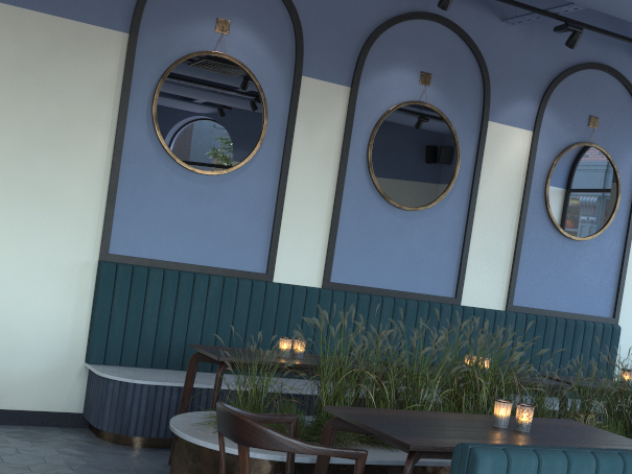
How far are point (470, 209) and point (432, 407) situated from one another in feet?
10.3

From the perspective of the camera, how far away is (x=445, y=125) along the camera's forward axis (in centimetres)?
747

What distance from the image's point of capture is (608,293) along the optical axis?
27.5 ft

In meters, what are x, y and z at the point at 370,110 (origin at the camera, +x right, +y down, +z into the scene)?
(0.41, -0.97, 7.16)

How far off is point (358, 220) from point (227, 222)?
1087 mm

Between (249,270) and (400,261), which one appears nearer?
(249,270)

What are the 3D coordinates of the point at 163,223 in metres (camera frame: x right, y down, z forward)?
(-1.06, -0.09, 6.45)

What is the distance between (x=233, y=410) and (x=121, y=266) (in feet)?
10.1

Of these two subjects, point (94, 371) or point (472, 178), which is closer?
point (94, 371)

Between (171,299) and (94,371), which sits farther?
(171,299)

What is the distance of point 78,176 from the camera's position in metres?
6.17

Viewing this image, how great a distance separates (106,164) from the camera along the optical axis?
20.5ft

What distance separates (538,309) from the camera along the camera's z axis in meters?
8.00

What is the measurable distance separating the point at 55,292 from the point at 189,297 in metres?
0.91

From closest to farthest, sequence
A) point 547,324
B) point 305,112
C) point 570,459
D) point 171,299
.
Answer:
point 570,459 < point 171,299 < point 305,112 < point 547,324

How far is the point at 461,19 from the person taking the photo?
7491 mm

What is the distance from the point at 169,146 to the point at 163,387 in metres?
1.67

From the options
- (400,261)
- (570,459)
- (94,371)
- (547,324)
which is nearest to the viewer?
(570,459)

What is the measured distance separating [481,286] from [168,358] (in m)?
2.77

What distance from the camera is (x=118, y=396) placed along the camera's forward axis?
587 centimetres

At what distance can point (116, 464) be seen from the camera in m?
5.42

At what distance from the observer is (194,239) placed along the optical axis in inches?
258

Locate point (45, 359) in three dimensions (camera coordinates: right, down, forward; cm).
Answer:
(-180, 82, 613)
